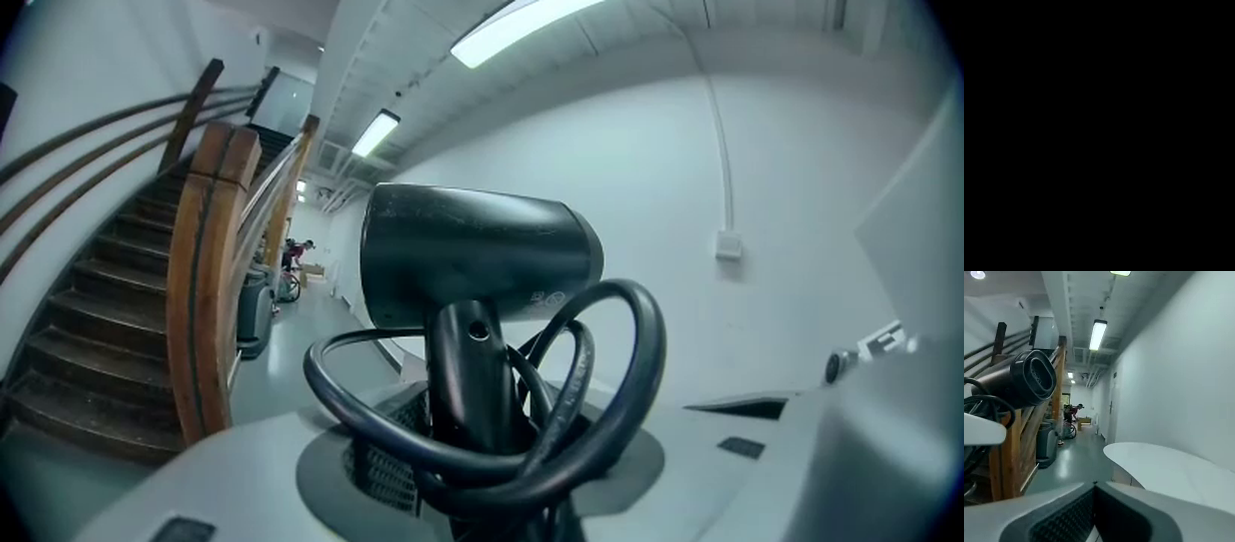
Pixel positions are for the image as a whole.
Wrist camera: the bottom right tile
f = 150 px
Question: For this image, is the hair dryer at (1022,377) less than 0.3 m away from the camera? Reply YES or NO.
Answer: YES

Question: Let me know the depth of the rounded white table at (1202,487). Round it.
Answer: Roughly 0.5 m.

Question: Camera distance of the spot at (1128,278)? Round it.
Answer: About 1.6 m from the camera.

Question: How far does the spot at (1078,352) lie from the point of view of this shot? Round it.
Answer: Its depth is about 4.3 m.

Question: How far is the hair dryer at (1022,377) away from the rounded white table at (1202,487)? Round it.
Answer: Approximately 0.7 m.

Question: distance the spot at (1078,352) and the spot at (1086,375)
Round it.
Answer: I'd say 1.2 m.

